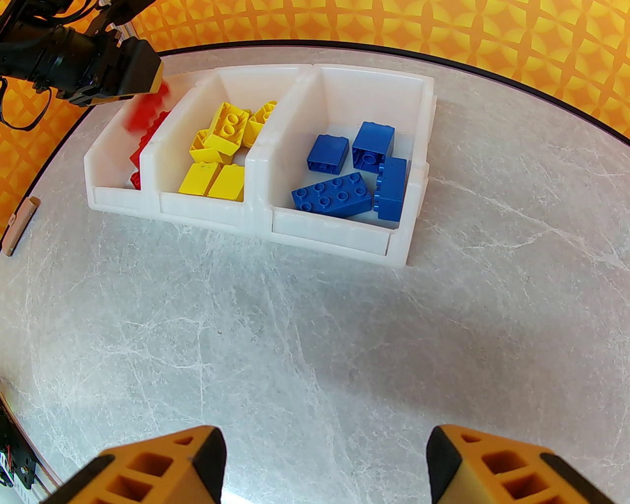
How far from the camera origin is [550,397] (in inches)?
8.00

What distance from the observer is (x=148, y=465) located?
2.56 inches

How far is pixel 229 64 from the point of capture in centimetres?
45.5

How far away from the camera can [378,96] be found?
0.288 meters

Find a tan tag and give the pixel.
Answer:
(19, 224)

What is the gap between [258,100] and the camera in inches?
13.18

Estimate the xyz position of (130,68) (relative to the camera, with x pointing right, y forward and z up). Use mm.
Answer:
(-170, 212, 182)

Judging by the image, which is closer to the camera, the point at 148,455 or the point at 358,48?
the point at 148,455

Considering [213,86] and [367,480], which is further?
[213,86]

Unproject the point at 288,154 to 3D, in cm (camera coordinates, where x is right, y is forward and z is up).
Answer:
(-2.5, 26.0, 9.6)

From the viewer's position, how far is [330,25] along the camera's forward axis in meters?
0.425

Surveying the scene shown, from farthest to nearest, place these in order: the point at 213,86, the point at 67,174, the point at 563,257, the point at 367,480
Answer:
the point at 67,174 > the point at 213,86 > the point at 563,257 > the point at 367,480

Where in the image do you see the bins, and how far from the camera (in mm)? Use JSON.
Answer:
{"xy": [334, 241], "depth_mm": 245}

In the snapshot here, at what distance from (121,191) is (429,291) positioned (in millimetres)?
318

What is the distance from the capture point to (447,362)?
0.231 meters

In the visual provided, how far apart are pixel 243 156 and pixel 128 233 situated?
0.159 m

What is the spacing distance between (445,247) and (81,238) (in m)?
0.425

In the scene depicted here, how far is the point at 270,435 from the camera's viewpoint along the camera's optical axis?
22.7cm

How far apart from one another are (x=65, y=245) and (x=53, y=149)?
0.357 metres
